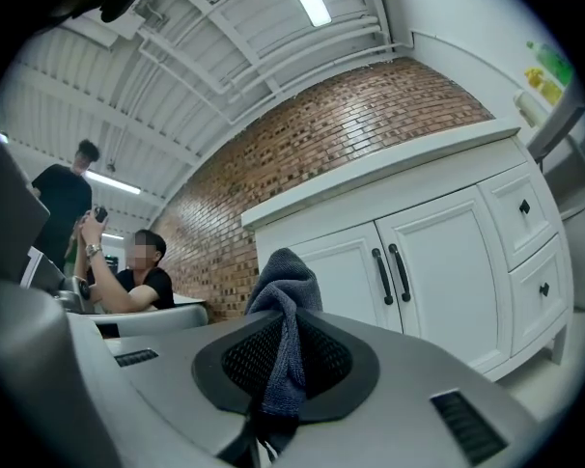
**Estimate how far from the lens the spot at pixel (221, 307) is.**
The depth is 46.2 inches.

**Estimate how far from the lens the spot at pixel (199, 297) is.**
The depth is 53.6 inches.

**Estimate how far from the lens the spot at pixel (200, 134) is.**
The depth is 74.4 inches.

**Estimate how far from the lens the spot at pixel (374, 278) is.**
The depth is 11.6 inches.

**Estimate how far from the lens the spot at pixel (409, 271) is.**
The depth is 10.2 inches.

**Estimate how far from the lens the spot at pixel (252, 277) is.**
The depth is 42.2 inches.

